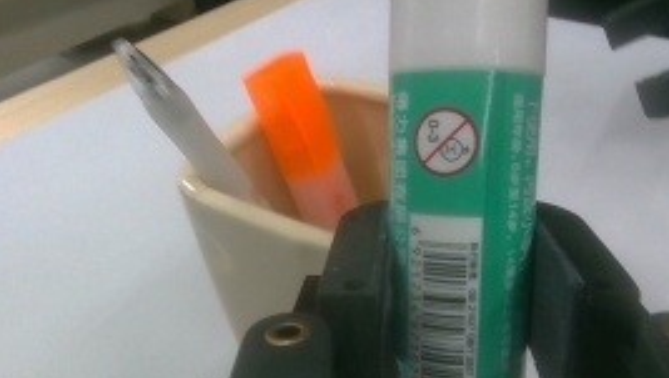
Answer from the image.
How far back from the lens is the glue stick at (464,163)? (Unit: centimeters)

8.3 centimeters

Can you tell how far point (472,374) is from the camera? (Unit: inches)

3.4 inches

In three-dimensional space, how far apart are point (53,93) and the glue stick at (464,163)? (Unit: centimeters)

50.2 centimeters

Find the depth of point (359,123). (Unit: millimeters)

216 millimeters

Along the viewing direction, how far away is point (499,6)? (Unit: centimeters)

8.1 centimeters

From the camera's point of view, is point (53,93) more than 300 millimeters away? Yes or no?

yes

